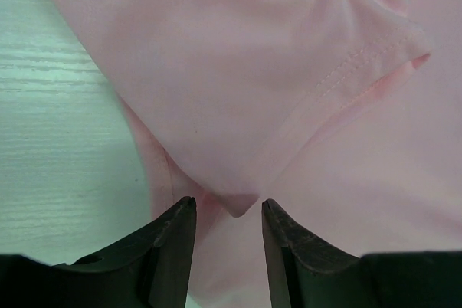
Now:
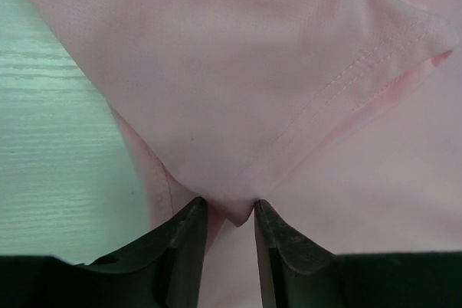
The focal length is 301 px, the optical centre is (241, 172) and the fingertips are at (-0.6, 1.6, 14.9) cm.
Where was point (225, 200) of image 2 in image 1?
[225, 193]
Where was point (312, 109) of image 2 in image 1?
[304, 106]
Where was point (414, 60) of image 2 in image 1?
[395, 62]
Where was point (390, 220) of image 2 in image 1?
[378, 213]
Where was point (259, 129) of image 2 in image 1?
[254, 123]
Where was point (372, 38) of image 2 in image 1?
[358, 41]
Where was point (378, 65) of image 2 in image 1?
[363, 66]
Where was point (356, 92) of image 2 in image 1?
[344, 90]
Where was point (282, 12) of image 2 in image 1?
[276, 17]
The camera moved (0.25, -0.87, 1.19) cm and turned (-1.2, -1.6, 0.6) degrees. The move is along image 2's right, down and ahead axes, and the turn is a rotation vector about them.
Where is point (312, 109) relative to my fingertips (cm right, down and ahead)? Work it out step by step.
Same point in image 1: (304, 106)
Lens distortion: small
With the camera's turn undone = (304, 106) rotated by (1.2, 1.6, -0.6) degrees = (312, 98)
Disparity in y = 98 − 109 = -11 px
Pixels from centre = 98 − 172 = -74 px
Depth = (focal length × move down − pixels from centre × move ahead) ÷ disparity = (301 × (-0.87) − (-74) × 1.19) ÷ (-11) = (-261.87 − (-88.06)) ÷ (-11) = -173.81 ÷ (-11) = 15.8 cm
Right of the camera = (x − centre x) × depth ÷ focal length = (312 − 241) × 15.8 ÷ 301 = 3.7 cm
Down from the camera = (y − centre y) × depth ÷ focal length = (109 − 172) × 15.8 ÷ 301 = -3.3 cm
Offset = (right, down, depth) − fingertips = (3.7, -3.3, 15.8) − (-0.6, 1.6, 14.9) = (4.3, -4.9, 0.9) cm
Between the fingers? no
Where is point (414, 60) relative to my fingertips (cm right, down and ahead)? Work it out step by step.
Same point in image 1: (395, 62)
Lens distortion: small
With the camera's turn undone = (395, 62) rotated by (1.2, 1.6, -0.6) degrees = (406, 51)
Disparity in y = 51 − 60 = -9 px, too small to triangulate
Depth ≈ 14.4 cm
Right of the camera = (x − centre x) × depth ÷ focal length = (414 − 241) × 14.4 ÷ 301 = 8.3 cm
Down from the camera = (y − centre y) × depth ÷ focal length = (60 − 172) × 14.4 ÷ 301 = -5.4 cm
Offset = (right, down, depth) − fingertips = (8.3, -5.4, 14.4) − (-0.6, 1.6, 14.9) = (8.9, -7.0, -0.5) cm
Between the fingers? no
